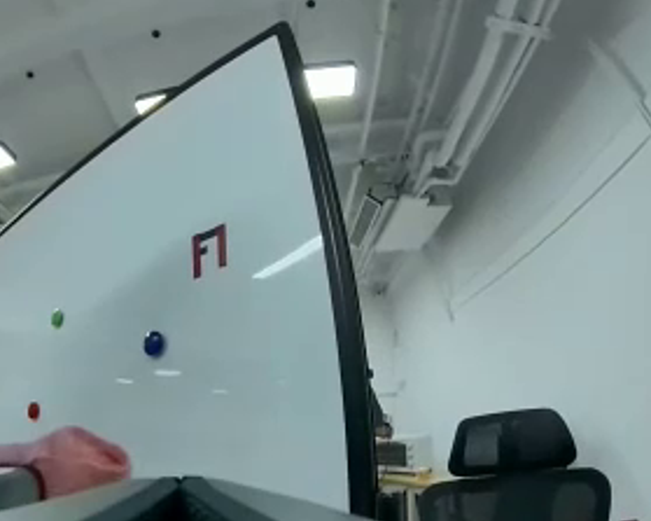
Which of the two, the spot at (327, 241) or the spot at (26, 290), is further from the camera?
the spot at (26, 290)
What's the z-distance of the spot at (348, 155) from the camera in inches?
158.9 inches
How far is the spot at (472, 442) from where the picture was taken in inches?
44.9 inches
